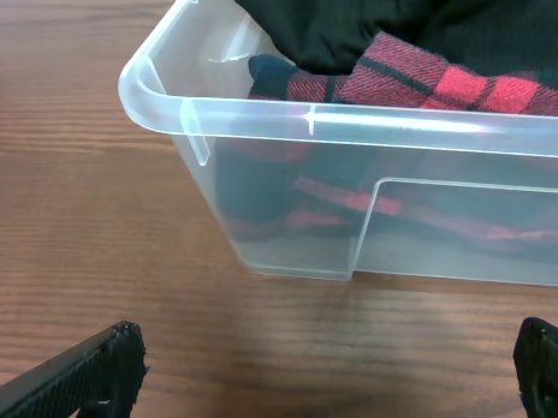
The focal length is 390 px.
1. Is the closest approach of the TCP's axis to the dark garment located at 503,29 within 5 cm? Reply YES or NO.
NO
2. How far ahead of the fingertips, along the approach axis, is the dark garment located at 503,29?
~10.6 cm
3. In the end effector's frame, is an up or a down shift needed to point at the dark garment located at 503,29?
up
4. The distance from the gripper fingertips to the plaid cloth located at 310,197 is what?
~8.3 cm
